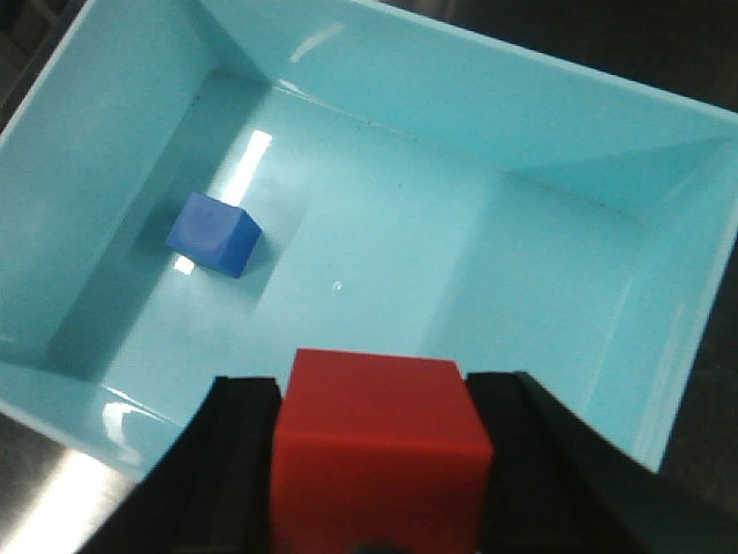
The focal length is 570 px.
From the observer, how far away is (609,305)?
321mm

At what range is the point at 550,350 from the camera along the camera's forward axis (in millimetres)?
317

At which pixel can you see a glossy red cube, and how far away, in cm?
[375,398], 10.0 cm

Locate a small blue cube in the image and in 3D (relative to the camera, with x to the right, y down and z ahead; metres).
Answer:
(213, 234), at (-0.087, -0.013, 0.322)

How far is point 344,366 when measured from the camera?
111 mm

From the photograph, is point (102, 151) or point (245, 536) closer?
point (245, 536)

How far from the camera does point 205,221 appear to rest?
0.325 m

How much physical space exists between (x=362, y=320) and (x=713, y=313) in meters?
0.198

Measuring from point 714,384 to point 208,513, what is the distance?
31.8 centimetres

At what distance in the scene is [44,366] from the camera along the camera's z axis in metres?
0.333

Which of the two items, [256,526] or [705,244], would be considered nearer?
[256,526]

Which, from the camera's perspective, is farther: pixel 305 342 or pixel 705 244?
pixel 305 342

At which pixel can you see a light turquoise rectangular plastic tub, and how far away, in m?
(69, 151), 0.311 m

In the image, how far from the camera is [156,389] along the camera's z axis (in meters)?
0.330

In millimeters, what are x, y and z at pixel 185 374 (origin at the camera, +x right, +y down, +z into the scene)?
(-106, 68, 332)

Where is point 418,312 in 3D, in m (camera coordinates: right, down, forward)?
(0.029, 0.031, 0.331)

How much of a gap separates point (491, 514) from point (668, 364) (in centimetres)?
18.7

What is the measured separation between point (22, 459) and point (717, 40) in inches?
19.85

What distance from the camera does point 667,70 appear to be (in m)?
0.365

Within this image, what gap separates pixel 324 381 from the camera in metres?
0.105
